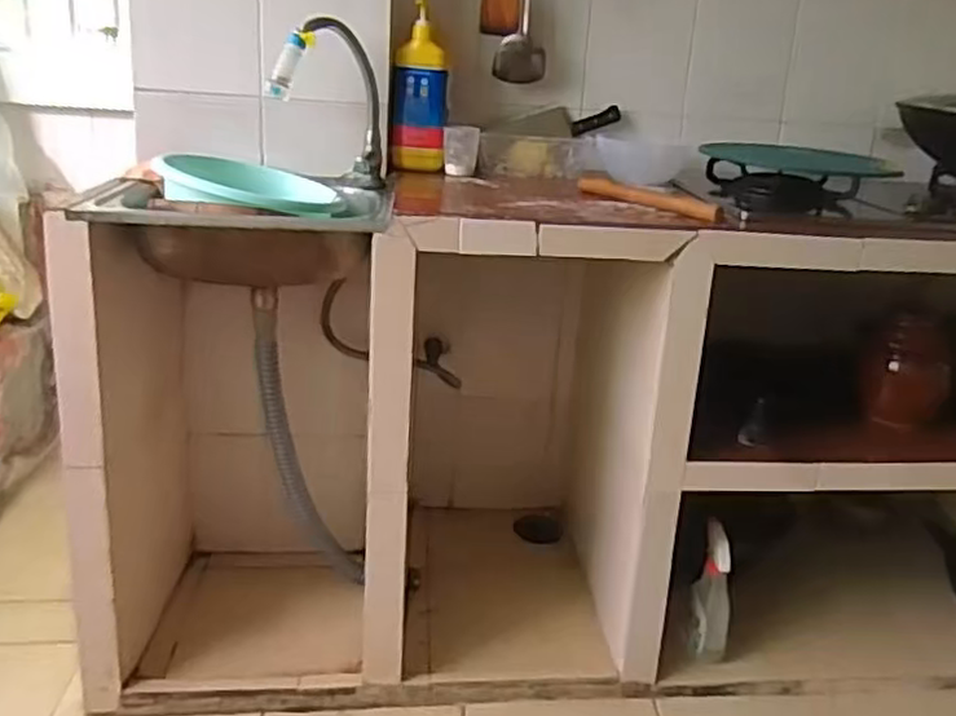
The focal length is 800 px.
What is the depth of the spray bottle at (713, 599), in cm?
135.6
